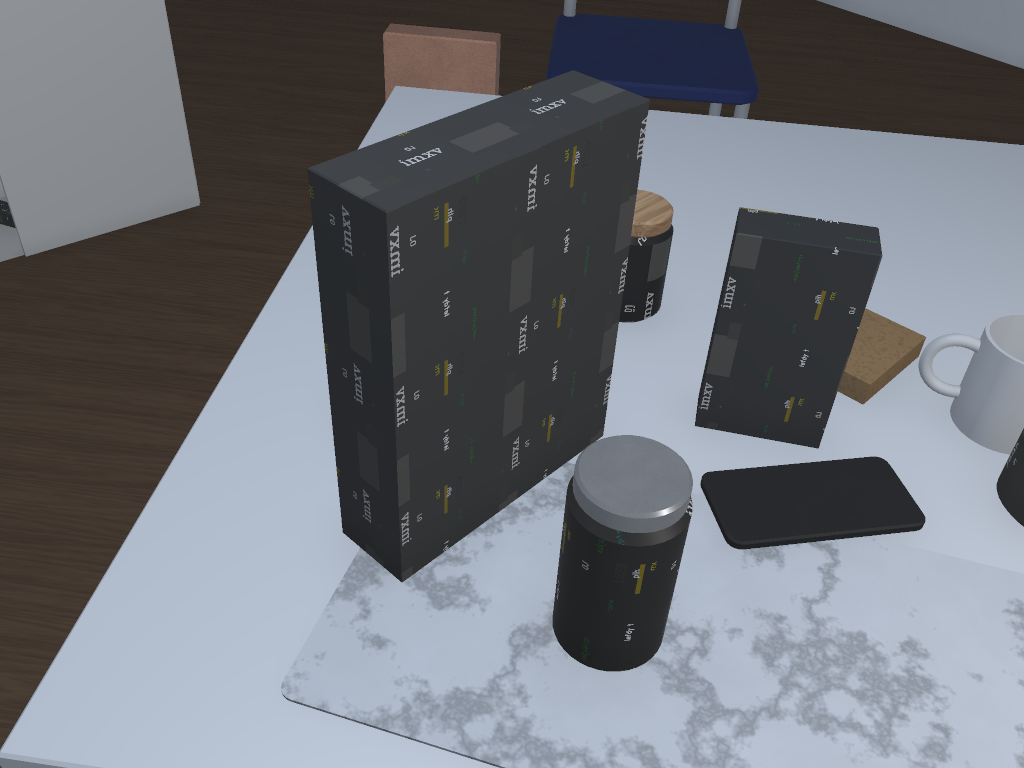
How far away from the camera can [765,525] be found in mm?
662

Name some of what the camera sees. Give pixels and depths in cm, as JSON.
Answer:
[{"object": "jar", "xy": [621, 551], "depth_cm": 50.2}, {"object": "box", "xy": [786, 324], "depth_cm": 68.1}]

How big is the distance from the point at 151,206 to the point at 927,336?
196.0cm

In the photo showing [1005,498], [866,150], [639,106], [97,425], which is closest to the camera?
[639,106]

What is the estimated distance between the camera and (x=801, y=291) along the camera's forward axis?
662 mm

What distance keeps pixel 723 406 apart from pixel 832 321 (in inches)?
4.30

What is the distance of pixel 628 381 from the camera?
31.38 inches

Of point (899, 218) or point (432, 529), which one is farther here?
point (899, 218)

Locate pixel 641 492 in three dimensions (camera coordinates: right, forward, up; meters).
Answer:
(0.068, 0.501, -0.057)

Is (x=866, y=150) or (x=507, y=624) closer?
(x=507, y=624)

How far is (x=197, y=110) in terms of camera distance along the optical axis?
285.7cm

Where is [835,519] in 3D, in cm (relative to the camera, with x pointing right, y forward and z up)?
(22.6, 67.0, -9.5)

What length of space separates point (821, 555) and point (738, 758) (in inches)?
6.81

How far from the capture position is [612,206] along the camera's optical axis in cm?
59.5

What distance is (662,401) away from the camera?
779 mm

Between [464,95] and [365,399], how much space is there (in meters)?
0.802

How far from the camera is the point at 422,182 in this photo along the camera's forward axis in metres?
0.474

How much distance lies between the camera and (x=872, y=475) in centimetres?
70.6
